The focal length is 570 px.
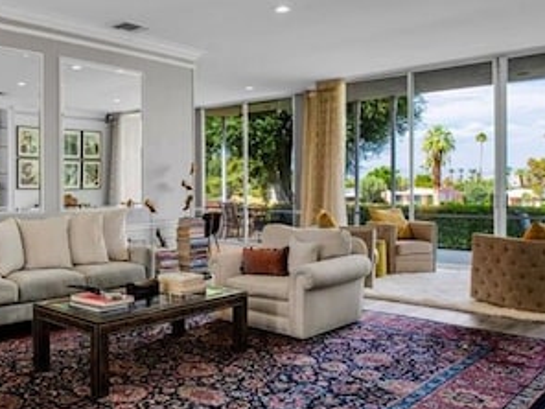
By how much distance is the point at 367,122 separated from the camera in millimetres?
9474

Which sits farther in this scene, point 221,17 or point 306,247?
point 221,17

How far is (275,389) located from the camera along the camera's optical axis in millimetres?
3268

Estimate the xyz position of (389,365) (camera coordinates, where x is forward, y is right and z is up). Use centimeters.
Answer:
(387, 70, -103)

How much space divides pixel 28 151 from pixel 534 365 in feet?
14.6

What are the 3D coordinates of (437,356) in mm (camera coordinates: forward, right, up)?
(4163, 1061, -1024)

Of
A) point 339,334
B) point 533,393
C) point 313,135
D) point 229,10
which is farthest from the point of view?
point 313,135

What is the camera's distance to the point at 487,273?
5.98 m

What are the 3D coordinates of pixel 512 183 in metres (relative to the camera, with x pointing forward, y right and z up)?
(8.23, 3.01, 0.28)

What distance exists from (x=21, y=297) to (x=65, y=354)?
72 cm

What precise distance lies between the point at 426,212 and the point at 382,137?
133cm

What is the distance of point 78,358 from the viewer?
3.57 metres

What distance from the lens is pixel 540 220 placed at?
810 centimetres

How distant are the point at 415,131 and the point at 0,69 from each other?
239 inches

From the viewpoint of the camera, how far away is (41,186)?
205 inches

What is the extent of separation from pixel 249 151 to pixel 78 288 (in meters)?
7.32

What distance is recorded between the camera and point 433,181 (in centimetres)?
885

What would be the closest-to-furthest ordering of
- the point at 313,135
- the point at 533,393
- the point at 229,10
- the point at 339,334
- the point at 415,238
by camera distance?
the point at 533,393
the point at 339,334
the point at 229,10
the point at 415,238
the point at 313,135

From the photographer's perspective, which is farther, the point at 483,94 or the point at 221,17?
the point at 483,94

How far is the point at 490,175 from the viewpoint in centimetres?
837

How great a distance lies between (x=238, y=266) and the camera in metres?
4.80

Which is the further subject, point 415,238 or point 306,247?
point 415,238

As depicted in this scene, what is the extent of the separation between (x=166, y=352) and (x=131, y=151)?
10.3 feet
